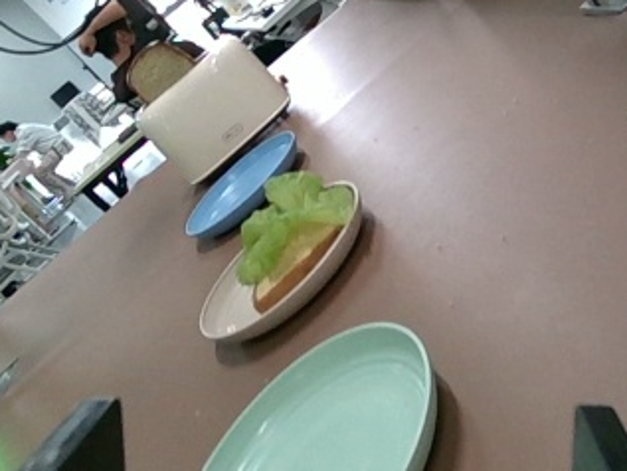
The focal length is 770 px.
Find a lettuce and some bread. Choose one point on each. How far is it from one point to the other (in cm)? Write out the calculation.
Lettuce: at (307, 206), depth ~ 72.6 cm
Bread: at (303, 256), depth ~ 69.7 cm
Offset in the image plane ~ 4.3 cm
Depth offset = 72.6 - 69.7 = 2.9 cm
Distance = sqrt(offset in the image plane**2 + depth offset**2) = sqrt(4.3**2 + 2.9**2) = 5.2 cm
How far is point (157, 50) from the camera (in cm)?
129.1
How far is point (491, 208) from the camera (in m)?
0.590
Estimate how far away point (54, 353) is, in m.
1.116
